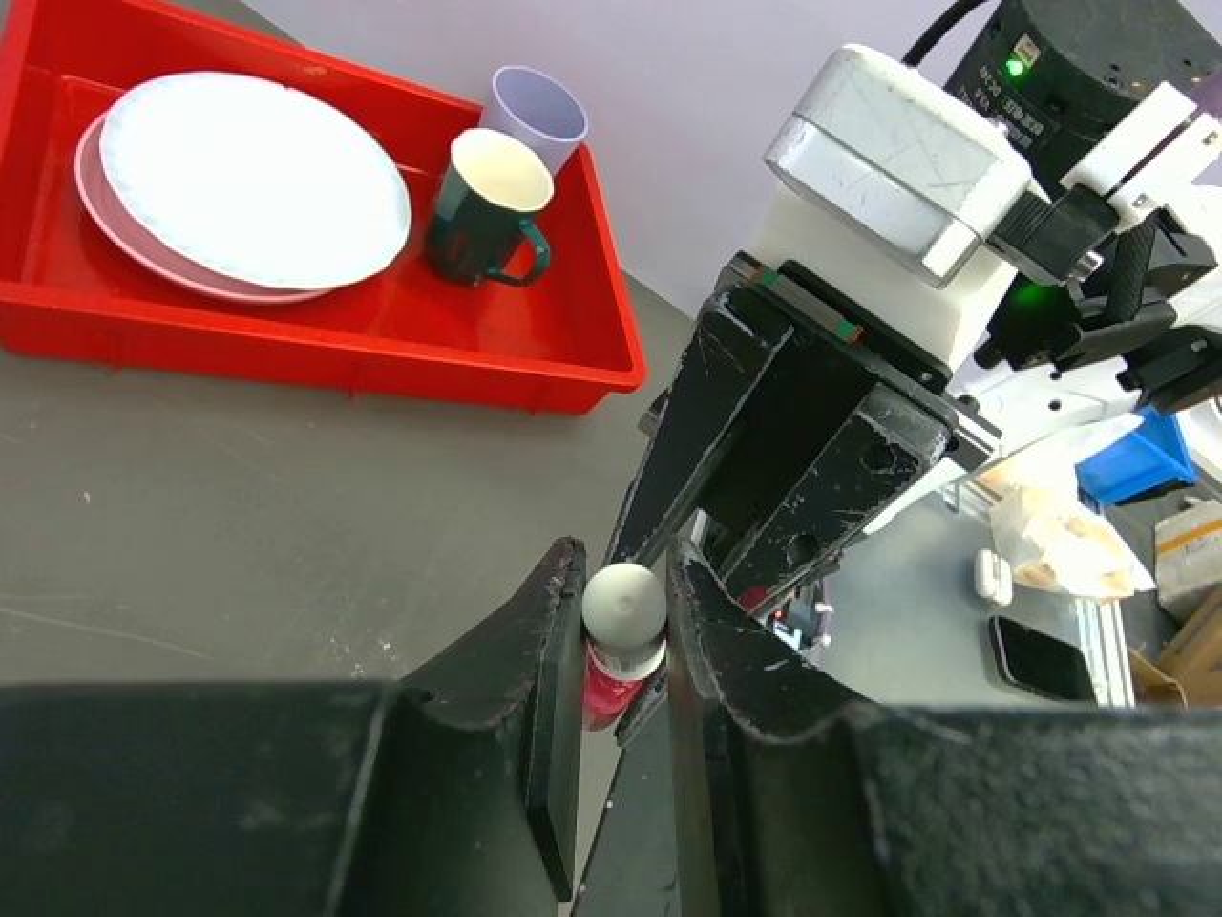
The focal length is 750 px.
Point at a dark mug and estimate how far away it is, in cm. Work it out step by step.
Location: (493, 191)
Edges: (486, 277), (494, 130)
Size in pixels = √((494 - 486)² + (277 - 130)²) = 147 px
Physical size ≈ 11.6 cm
Distance from the camera = focal length · physical size / size in pixels = 750 · 11.6 / 147 = 59.2 cm
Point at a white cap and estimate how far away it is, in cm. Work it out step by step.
Location: (625, 597)
Edges: (624, 564), (624, 648)
Size in pixels = 648 - 564 = 84 px
Physical size ≈ 1.4 cm
Distance from the camera = focal length · physical size / size in pixels = 750 · 1.4 / 84 = 12.5 cm
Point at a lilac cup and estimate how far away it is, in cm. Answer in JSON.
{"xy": [531, 109], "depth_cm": 65.3}
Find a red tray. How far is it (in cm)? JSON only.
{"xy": [554, 344], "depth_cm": 67.8}
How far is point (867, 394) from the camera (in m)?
0.173
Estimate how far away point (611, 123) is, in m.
0.719
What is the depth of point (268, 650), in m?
0.446
